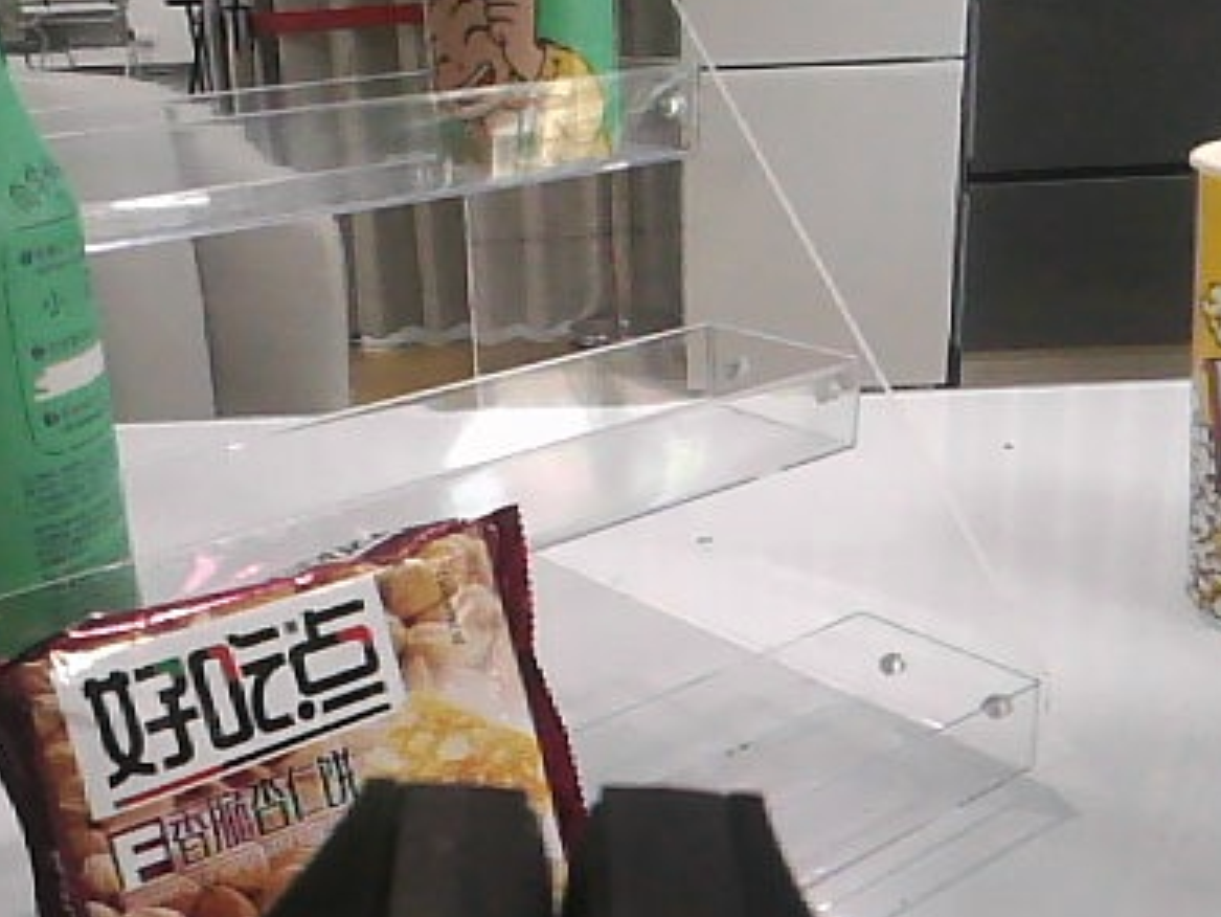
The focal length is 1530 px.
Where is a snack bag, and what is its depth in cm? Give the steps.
Pixel: (180, 748)
Edges: (34, 855), (543, 687)
Span in the image = sqrt((543 - 34)^2 + (855 - 687)^2) = 536 px
Physical span ≈ 13.2 cm
Distance from the camera = focal length * physical span / span in the image = 1530 * 13.2 / 536 = 37.7 cm
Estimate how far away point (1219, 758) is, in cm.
51.4
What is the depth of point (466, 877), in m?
0.099
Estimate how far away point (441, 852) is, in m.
0.102
